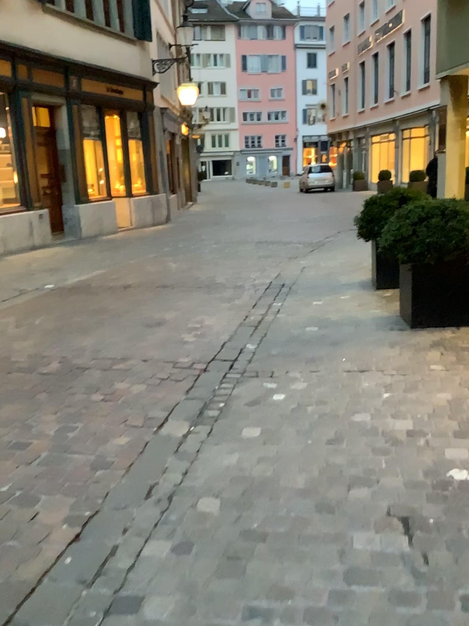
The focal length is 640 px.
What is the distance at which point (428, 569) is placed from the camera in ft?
6.68

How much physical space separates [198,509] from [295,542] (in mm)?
441

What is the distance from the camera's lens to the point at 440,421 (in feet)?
10.4

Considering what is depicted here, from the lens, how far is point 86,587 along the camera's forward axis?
206cm

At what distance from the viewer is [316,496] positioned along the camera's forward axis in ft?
8.32

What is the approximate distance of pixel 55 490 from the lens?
2.68 m

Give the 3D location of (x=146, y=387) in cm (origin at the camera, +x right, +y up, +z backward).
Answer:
(-53, -45, -389)

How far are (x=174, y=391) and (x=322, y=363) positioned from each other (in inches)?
40.5

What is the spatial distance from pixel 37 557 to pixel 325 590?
0.99 meters

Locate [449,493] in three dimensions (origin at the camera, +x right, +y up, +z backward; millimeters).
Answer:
(837, -704, -2491)

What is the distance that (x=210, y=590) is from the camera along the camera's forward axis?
2012mm

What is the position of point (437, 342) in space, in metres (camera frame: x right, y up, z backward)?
(1.44, -0.21, -4.53)

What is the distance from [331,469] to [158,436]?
3.00 ft

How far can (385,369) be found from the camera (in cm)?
402

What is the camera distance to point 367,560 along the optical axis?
2.11m

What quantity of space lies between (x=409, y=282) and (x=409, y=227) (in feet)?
1.38

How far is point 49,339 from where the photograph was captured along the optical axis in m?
4.87

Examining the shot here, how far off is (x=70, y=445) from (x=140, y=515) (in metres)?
0.76
